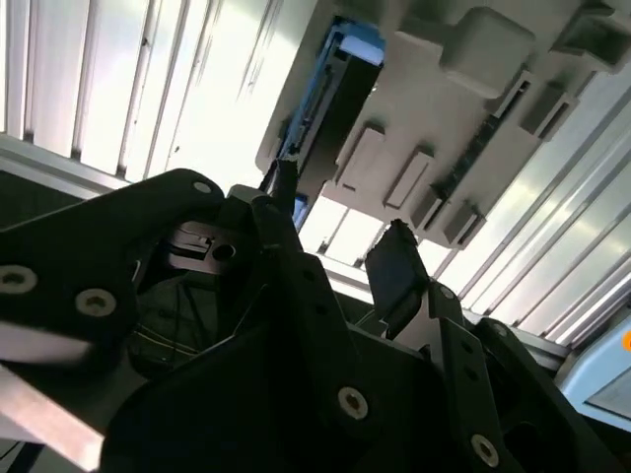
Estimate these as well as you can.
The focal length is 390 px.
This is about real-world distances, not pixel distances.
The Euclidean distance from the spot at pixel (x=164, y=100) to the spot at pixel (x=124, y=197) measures 26.1 cm.
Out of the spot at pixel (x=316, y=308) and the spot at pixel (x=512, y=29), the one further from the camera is the spot at pixel (x=512, y=29).
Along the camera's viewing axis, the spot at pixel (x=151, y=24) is 28.6 cm out.
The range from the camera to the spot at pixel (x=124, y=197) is 8.7 cm.
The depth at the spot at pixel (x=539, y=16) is 27.0 cm.
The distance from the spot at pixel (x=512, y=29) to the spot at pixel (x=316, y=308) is 14.7 cm.
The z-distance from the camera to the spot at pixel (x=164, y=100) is 31.4 cm.
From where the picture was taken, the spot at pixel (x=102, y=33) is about 28.9 cm away.
